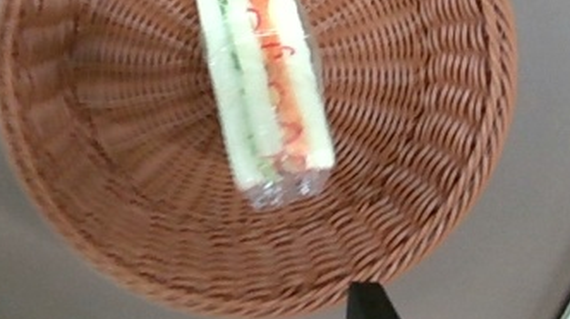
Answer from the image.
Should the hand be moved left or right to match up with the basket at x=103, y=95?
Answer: Easy: left.
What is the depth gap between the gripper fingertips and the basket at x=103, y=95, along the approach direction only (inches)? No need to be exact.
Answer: 10 inches forward.
